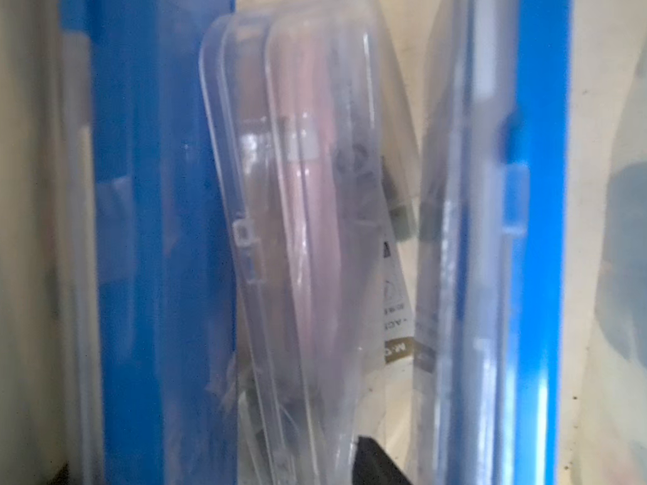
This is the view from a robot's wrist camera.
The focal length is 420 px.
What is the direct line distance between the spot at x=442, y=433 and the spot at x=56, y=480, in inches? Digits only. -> 3.0
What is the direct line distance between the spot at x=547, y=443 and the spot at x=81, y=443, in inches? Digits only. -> 3.2
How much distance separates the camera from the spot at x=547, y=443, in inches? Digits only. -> 3.5
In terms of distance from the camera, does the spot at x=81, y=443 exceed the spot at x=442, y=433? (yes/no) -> no
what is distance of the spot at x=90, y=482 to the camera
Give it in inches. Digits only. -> 2.5
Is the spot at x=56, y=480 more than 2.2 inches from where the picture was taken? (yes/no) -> yes
